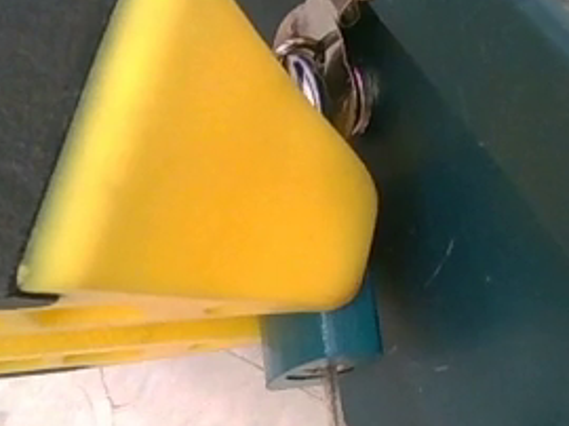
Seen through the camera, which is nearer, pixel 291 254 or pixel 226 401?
pixel 291 254

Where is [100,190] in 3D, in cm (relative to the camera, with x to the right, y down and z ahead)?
(-1.5, -0.2, 6.8)

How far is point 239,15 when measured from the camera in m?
0.079

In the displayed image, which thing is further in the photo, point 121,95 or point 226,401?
point 226,401

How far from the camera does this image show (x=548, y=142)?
0.077m

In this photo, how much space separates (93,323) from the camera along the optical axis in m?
0.081

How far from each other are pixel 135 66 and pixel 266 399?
13.5 cm

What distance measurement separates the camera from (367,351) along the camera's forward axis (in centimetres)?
9.3

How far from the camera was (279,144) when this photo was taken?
0.082 meters

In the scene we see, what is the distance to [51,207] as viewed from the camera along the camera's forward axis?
0.066m

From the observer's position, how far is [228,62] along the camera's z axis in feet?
0.253

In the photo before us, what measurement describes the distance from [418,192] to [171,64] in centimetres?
4.6

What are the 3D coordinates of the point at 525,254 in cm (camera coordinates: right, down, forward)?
(2.7, 0.5, 9.2)

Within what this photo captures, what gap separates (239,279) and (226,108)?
16mm

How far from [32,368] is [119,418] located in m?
0.097

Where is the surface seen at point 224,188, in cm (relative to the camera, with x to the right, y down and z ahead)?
(-0.5, -0.2, 7.6)

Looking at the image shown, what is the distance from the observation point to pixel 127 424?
0.200 meters

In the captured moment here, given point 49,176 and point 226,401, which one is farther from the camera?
point 226,401

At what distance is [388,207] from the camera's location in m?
0.115

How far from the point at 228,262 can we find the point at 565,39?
0.037 m
